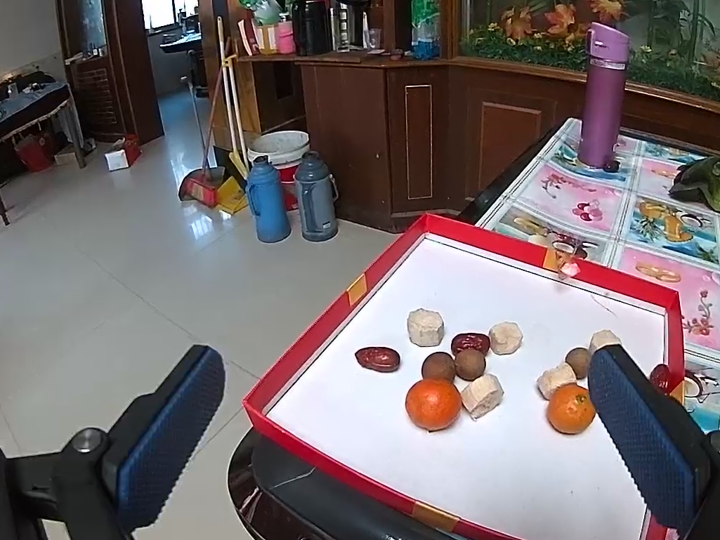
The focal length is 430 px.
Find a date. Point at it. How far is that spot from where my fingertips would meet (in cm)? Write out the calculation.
Where the fingertips would meet: pixel (403, 339), depth ≈ 13.1 cm
Date: pixel (371, 358), depth ≈ 29.2 cm
Ahead = object depth - fingertip depth = 29.2 - 13.1 = 16.1 cm
Right of the fingertips ≈ -2.2 cm
Down from the fingertips ≈ 5.7 cm
Total distance = √(ahead² + right² + down²) = √(16.1² + (-2.2)² + 5.7²) = 17.2 cm
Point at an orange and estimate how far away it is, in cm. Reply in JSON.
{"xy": [434, 406], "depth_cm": 24.2}
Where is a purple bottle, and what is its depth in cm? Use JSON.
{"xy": [605, 44], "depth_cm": 53.4}
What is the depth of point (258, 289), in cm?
154.3
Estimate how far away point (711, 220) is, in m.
0.487
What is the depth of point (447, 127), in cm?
165.9
